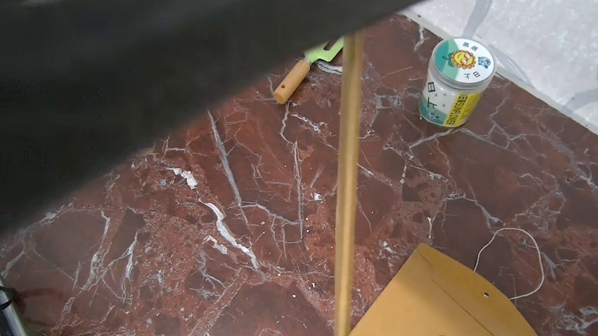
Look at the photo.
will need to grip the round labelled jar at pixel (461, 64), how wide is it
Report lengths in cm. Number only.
7.4
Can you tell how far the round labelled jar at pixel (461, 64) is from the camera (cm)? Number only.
38.3
